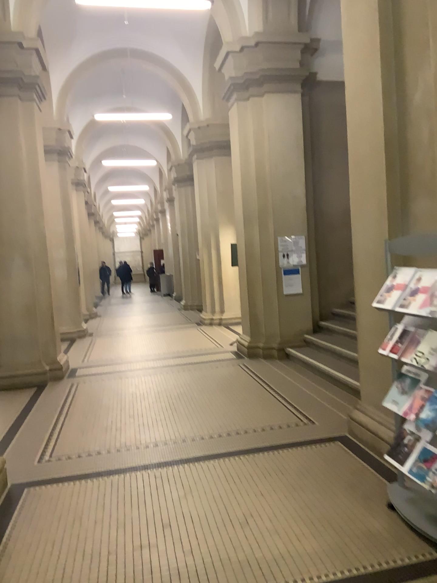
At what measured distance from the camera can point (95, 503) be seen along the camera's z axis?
10.2 ft

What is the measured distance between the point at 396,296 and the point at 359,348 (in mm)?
1425

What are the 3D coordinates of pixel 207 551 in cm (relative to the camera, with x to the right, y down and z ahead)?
(-6, 141, 256)

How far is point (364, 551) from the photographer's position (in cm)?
247

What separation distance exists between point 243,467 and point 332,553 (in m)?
1.13

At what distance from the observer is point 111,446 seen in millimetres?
4062

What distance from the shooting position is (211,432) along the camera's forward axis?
13.9ft

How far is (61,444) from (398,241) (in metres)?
3.19

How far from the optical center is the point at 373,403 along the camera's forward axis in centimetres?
382

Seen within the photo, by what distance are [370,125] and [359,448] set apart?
2.43 meters

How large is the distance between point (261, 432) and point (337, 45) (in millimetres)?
3264

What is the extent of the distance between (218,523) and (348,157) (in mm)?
2738

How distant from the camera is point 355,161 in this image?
3.65 metres

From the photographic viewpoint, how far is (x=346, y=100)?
357 centimetres

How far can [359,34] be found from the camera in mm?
3400

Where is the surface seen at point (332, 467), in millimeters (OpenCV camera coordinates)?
(819, 1296, 3443)

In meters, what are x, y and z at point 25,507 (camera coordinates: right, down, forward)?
(-1.23, 1.42, 3.09)

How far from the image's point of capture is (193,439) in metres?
4.11
